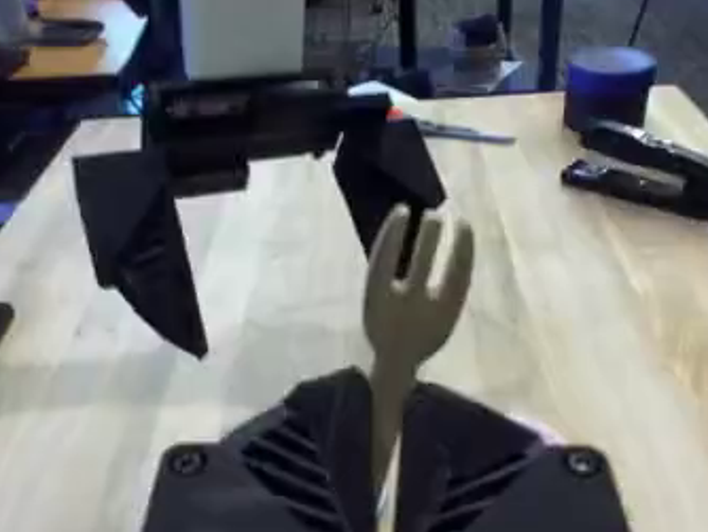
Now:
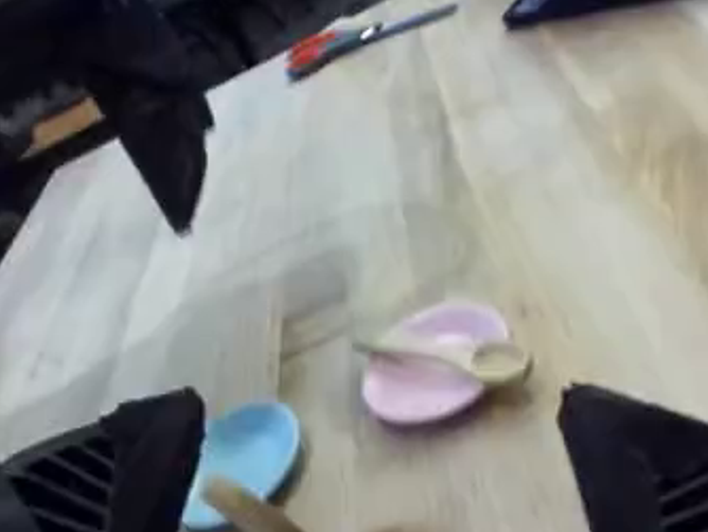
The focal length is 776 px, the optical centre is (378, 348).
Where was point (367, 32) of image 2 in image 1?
[430, 127]
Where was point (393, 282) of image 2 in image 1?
[461, 376]
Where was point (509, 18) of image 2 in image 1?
[566, 175]
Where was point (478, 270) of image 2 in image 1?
[539, 393]
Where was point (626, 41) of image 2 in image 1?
[665, 241]
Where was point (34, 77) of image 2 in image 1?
[310, 143]
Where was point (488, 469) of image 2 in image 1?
out of view
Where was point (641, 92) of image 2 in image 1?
[676, 291]
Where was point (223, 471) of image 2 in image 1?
hidden
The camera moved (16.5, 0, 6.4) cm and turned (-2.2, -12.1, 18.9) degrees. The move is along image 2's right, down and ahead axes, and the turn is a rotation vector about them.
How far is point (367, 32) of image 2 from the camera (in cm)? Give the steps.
Same point in image 1: (430, 127)
Lens distortion: small
With the camera's turn undone = (430, 127) rotated by (2.2, 12.1, -18.9) degrees = (514, 56)
Parallax in x = 514 - 367 = 147 px
Pixels from centre = 514 - 378 = 136 px
Depth = (focal length · move right - pixels from centre · move ahead) / parallax = (776 · 16.5 - 136 · 6.4) / 147 = (12804 - 870.4) / 147 = 11933.6 / 147 = 81.2 cm
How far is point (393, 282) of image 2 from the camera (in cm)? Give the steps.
Same point in image 1: (461, 376)
Lens distortion: small
With the camera's turn undone = (461, 376) rotated by (2.2, 12.1, -18.9) degrees = (630, 290)
Parallax in x = 630 - 393 = 237 px
Pixels from centre = 630 - 378 = 252 px
Depth = (focal length · move right - pixels from centre · move ahead) / parallax = (776 · 16.5 - 252 · 6.4) / 237 = (12804 - 1612.8) / 237 = 11191.2 / 237 = 47.2 cm
